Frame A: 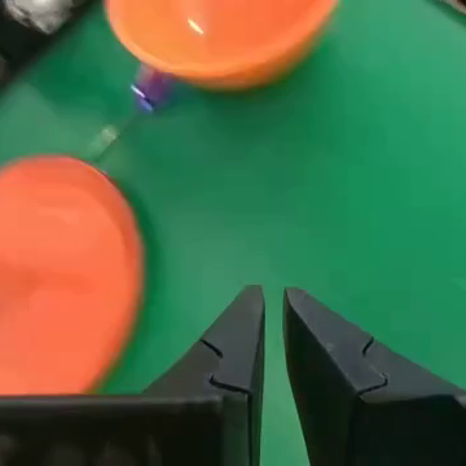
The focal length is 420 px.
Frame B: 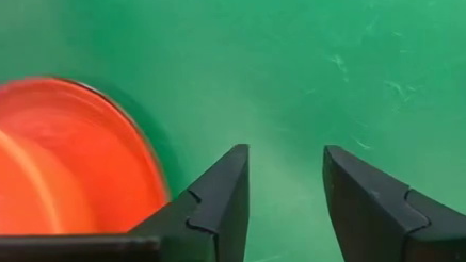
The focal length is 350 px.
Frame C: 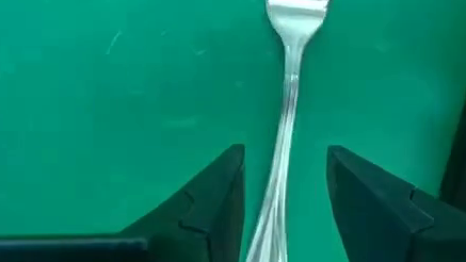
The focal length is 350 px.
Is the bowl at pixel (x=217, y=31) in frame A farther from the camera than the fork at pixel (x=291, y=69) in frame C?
Yes
